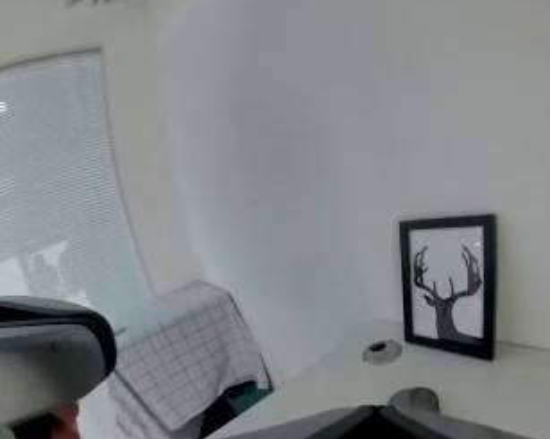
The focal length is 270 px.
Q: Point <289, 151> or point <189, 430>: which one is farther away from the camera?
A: Point <189, 430>.
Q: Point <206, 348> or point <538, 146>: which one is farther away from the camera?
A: Point <206, 348>.
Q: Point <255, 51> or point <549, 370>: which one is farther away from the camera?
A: Point <255, 51>.
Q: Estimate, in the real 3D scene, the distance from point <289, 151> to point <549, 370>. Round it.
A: ~66 centimetres.
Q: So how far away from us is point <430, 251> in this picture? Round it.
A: ~36 centimetres.
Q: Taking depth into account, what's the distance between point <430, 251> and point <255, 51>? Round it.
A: ~66 centimetres.
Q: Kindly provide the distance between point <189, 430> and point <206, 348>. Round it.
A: ~46 centimetres.
